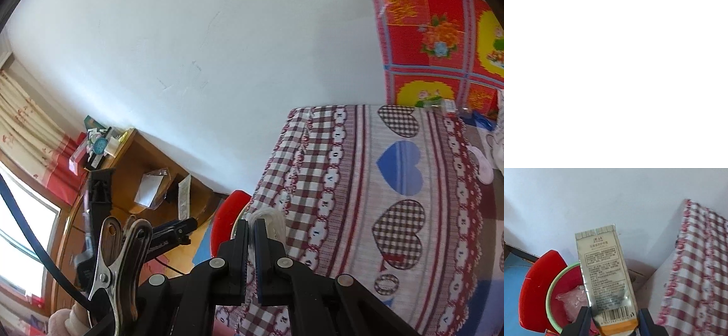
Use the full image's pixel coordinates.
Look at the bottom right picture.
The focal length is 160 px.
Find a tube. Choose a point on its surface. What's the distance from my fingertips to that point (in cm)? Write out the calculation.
Where the fingertips would meet: pixel (613, 311), depth: about 13.1 cm
Tube: pixel (607, 283), depth: about 13.3 cm
Forward = object depth - fingertip depth = 13.3 - 13.1 = 0.2 cm
Right of the fingertips: about -0.5 cm
Down from the fingertips: about -2.3 cm
Total distance = sqrt(forward^2 + right^2 + down^2) = sqrt(0.2^2 + (-0.5)^2 + (-2.3)^2) = 2.4 cm
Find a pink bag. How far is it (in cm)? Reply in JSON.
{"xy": [573, 304], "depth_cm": 50.1}
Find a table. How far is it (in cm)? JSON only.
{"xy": [704, 276], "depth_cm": 20.8}
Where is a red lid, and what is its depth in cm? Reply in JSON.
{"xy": [537, 288], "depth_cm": 47.1}
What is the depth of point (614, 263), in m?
0.138
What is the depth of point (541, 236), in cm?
63.2
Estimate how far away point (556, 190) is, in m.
0.377
